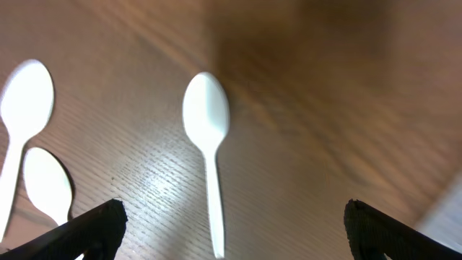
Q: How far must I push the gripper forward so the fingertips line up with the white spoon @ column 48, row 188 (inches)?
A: Approximately 3.7 inches
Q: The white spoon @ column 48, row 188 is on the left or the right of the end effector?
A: Left
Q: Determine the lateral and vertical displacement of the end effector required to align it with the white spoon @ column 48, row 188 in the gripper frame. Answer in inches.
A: 6.5 inches left, 2.6 inches down
